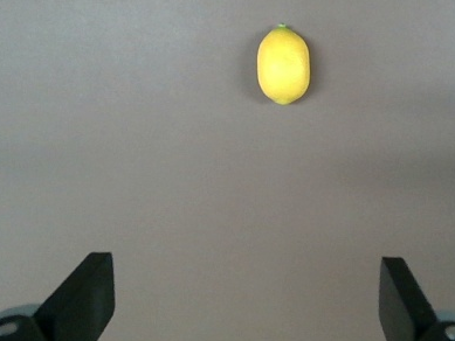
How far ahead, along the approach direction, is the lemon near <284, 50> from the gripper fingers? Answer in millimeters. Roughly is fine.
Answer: Roughly 354 millimetres ahead of the tips.
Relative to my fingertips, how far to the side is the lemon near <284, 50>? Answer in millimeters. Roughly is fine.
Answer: Something like 19 millimetres right.
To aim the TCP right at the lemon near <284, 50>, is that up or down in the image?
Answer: I'd say up.
